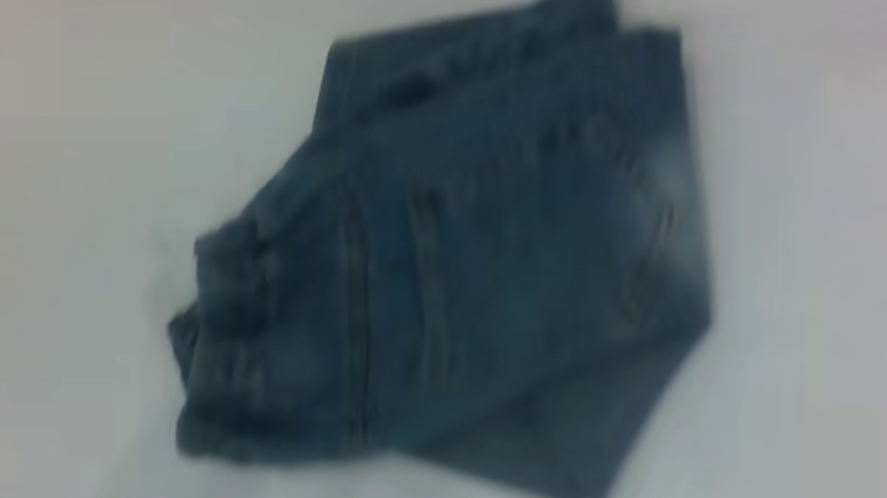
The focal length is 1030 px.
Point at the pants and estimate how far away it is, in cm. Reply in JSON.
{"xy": [475, 261], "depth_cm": 56.8}
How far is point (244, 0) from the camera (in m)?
0.684
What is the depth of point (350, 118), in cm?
62.9
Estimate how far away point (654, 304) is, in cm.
52.3
